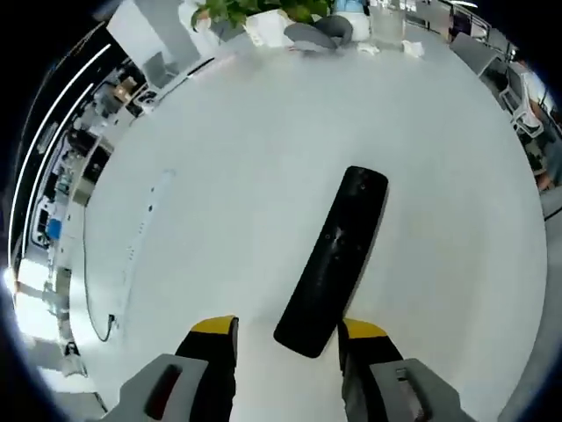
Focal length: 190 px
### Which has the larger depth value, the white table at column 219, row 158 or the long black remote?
the white table

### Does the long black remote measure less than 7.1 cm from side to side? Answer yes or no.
yes

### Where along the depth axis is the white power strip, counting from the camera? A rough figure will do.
20 cm

